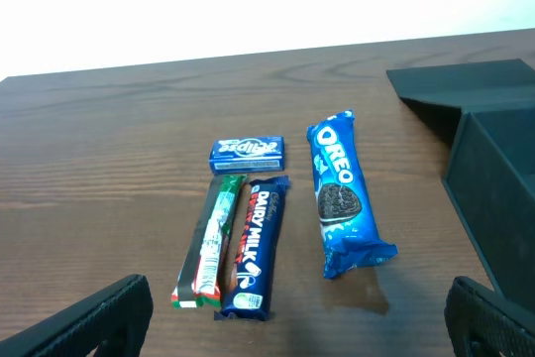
Question: State whether the dark blue wrapper at (248, 298) appears left or right of the gripper.
Answer: Left

Question: How far is the Oreo packet at (356, 248) from my fingertips, in centimeters?
Answer: ~14.2 cm

Question: how far forward along the gripper's axis is the dark blue wrapper at (248, 298) relative to the finger tips
In centimeters, please.
Answer: ~9.5 cm

